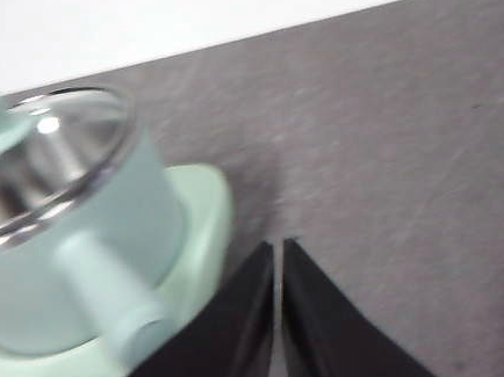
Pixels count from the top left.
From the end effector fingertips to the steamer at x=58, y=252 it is 7.4 inches.
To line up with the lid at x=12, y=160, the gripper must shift left.
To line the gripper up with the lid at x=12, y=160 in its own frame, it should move 6.1 inches to the left and 2.1 inches down.
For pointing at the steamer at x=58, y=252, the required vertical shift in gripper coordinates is down.
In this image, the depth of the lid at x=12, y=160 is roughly 12.1 inches.
